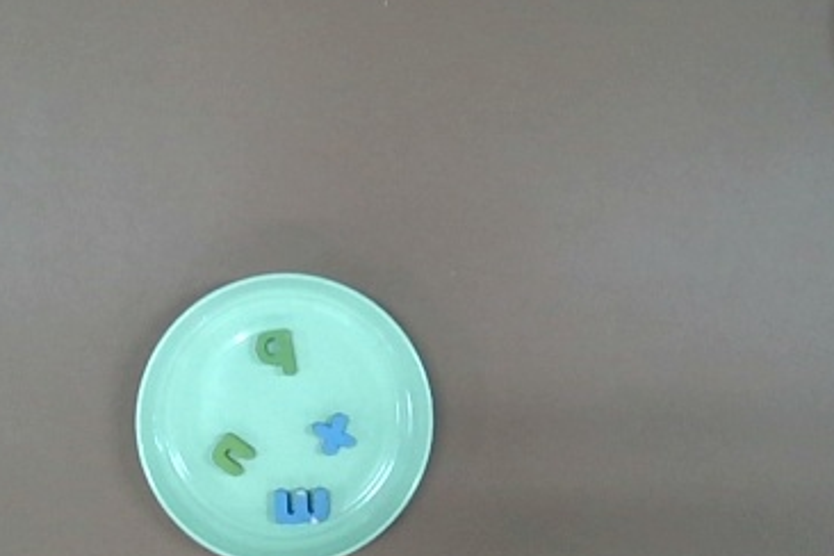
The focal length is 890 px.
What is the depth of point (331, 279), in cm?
61.9
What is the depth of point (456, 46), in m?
0.619
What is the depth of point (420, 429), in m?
0.607
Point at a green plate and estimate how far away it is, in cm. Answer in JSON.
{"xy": [285, 420], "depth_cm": 61.5}
